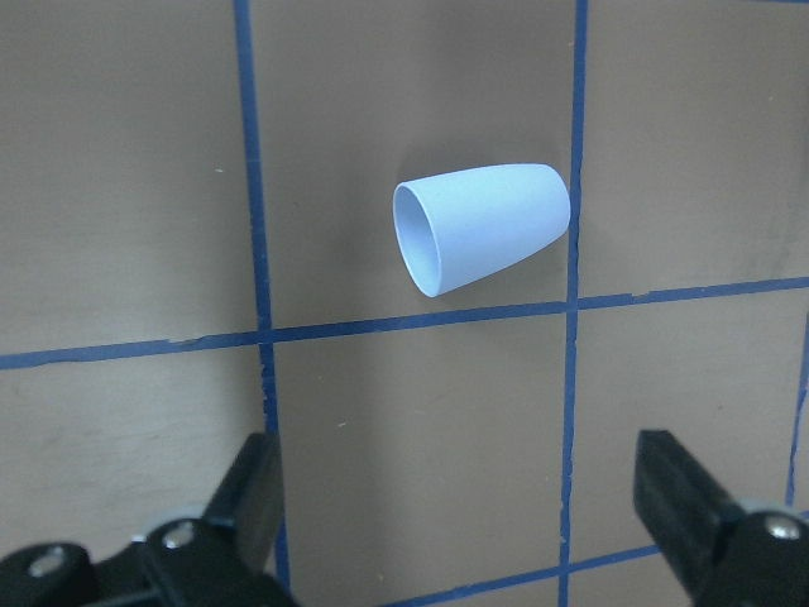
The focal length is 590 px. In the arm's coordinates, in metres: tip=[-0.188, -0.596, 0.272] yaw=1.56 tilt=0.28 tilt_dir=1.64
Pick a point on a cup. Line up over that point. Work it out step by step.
Cup: at (470, 221)
Where the gripper would land: (334, 288)
Error right in the picture ≈ 0.078 m
Error up in the picture ≈ 0.048 m
Picture right, in the arm's axes = (cos(yaw), sin(yaw)) = (cos(1.56), sin(1.56)) = (0.011, 1.000)
Picture up, in the arm's axes = (-sin(yaw), cos(yaw)) = (-1.000, 0.011)
Move = error right * picture right + error up * picture up = 0.078 * (0.011, 1.000) + 0.048 * (-1.000, 0.011) = (-0.047, 0.079) m
Target = tip + move = (-0.188, -0.596) + (-0.047, 0.079) = (-0.235, -0.517) m
Distance to move = sqrt((-0.047)^2 + 0.079^2) = 0.092 m
Lined up to begin with (within 0.02 m)? 0.092 >= 0.02, so no
